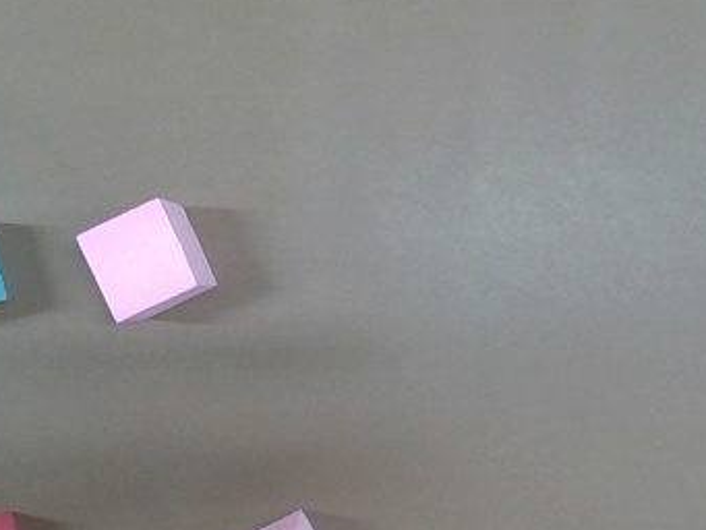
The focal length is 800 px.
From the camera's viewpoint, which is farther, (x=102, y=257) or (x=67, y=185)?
(x=67, y=185)

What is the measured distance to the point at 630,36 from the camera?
573 millimetres

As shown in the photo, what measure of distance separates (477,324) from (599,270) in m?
0.096

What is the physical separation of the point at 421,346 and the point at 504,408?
0.076 metres

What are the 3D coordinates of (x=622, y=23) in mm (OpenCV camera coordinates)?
(191, -169, 573)

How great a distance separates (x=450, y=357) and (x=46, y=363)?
294 millimetres

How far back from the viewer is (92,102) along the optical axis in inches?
23.41

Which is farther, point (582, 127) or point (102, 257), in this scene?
point (582, 127)

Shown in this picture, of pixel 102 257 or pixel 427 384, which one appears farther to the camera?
pixel 427 384

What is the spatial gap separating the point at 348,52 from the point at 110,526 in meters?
0.386

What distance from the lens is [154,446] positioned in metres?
0.587

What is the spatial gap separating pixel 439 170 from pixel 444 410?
0.567 feet

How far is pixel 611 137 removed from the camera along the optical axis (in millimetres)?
572

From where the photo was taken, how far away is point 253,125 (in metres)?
0.588

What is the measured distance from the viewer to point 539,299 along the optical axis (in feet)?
1.880

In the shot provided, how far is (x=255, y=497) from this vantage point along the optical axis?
1.910ft

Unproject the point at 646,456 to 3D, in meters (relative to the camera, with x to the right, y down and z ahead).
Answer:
(0.217, 0.141, 0.566)

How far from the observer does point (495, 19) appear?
1.898 ft

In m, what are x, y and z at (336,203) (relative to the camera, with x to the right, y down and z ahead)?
(-0.011, -0.042, 0.583)

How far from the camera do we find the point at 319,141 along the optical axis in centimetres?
58.5

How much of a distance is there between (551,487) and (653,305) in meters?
0.152
